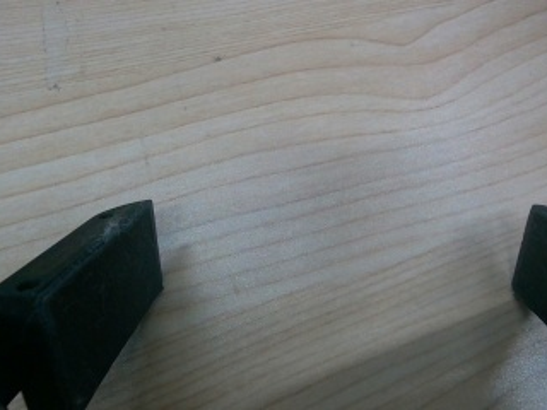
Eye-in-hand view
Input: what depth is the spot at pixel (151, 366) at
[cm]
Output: 9.1 cm
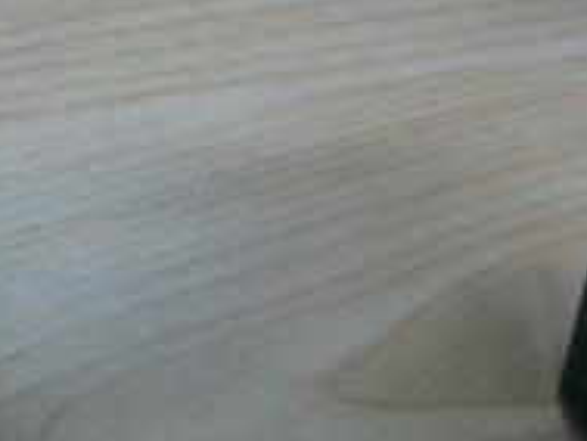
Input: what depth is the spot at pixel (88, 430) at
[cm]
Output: 9.1 cm
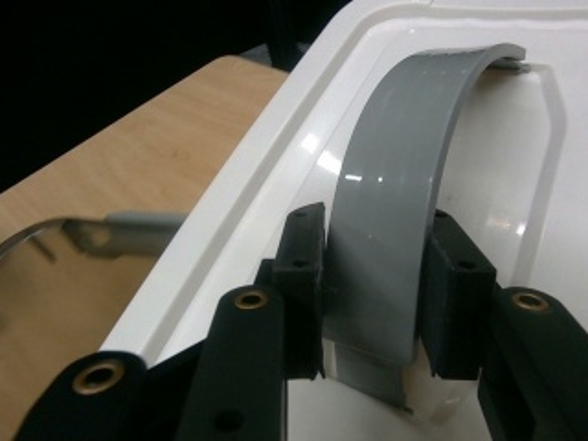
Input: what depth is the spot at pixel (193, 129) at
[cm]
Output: 50.9 cm
